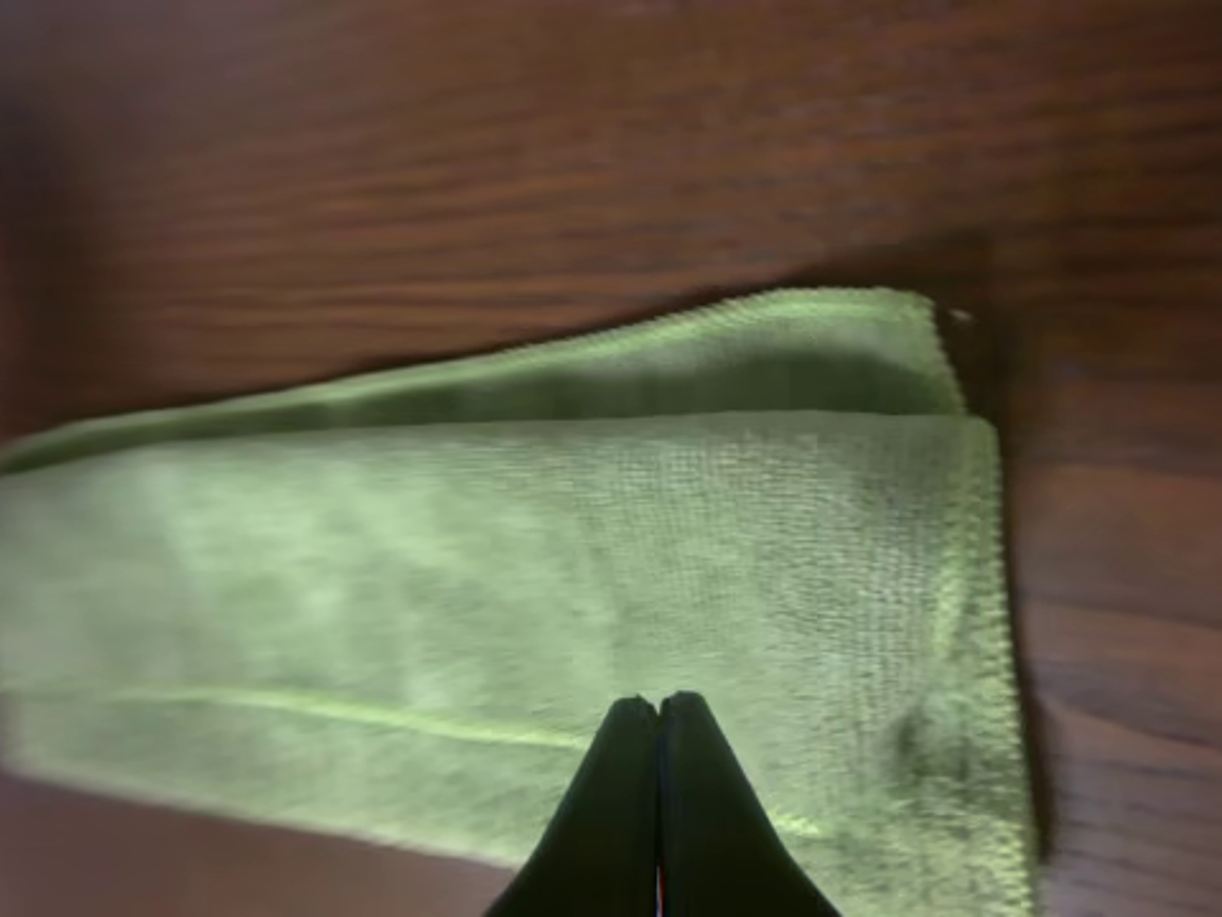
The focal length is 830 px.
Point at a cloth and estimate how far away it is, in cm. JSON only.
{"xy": [316, 594], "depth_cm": 21.6}
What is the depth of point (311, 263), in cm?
20.4
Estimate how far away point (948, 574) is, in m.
0.142
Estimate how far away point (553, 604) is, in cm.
18.4
